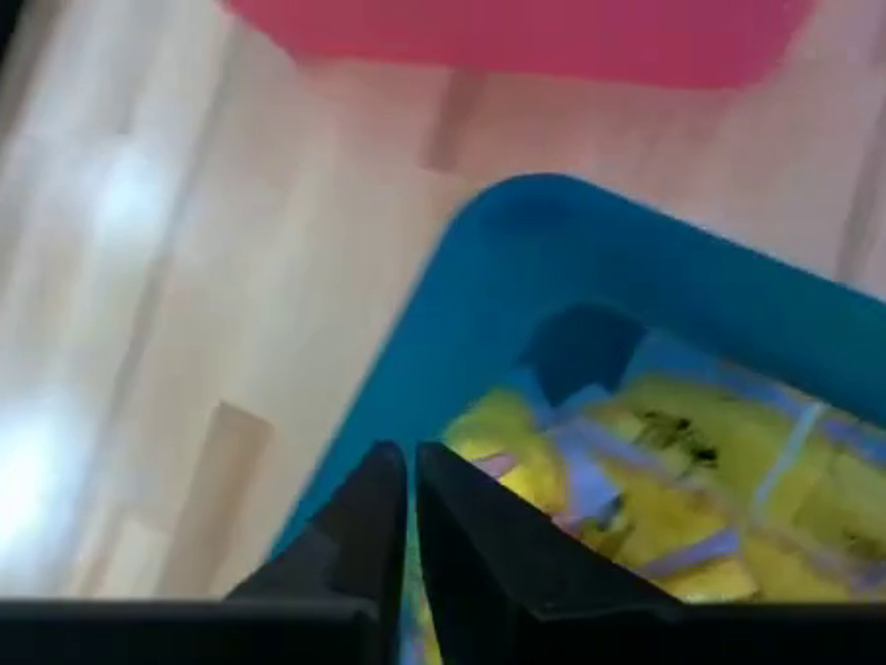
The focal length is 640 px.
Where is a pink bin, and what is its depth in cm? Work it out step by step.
Location: (665, 42)
Edge pixels: (280, 44), (787, 44)
Size in pixels = 787 − 280 = 507 px
Real size ≈ 15.4 cm
Depth = focal length × real size ÷ size in pixels = 640 × 15.4 ÷ 507 = 19.4 cm
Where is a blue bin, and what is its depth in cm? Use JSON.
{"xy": [566, 270], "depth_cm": 15.7}
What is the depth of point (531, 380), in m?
0.176
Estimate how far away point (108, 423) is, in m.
0.250
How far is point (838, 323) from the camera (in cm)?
10.6
